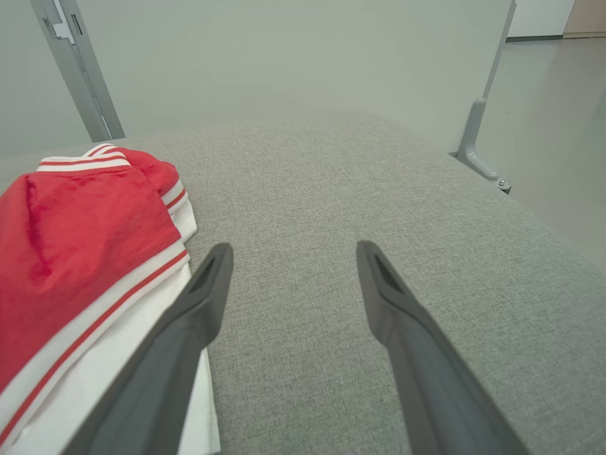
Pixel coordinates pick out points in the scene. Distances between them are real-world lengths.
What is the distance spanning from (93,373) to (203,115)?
67.3 centimetres

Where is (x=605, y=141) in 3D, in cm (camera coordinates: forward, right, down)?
(148.6, 142.6, -40.7)

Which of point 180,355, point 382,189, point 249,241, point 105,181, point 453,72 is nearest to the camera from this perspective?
point 180,355

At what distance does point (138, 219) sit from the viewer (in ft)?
0.641

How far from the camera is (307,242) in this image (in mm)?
241

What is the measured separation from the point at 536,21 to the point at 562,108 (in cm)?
209.8

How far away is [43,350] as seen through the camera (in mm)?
147

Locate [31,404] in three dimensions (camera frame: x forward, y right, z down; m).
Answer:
(0.141, -0.136, 0.089)

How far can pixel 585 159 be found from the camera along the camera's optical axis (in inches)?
54.65

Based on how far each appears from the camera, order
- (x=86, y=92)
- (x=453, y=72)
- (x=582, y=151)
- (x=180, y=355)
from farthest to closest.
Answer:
(x=582, y=151) > (x=453, y=72) > (x=86, y=92) > (x=180, y=355)

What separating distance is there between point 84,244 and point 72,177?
65mm

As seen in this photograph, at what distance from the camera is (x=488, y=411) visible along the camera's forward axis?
2.28 inches

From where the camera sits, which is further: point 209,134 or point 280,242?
point 209,134

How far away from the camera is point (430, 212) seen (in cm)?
27.7

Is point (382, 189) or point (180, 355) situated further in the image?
point (382, 189)

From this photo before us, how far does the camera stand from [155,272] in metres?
0.196

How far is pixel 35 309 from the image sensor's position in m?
0.148

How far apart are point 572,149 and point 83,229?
1.943 m

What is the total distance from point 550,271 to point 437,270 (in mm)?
86

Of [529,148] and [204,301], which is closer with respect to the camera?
[204,301]

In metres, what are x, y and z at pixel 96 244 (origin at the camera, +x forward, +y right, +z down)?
(0.174, -0.122, 0.010)

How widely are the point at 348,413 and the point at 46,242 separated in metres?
0.192

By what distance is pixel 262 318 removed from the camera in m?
0.191
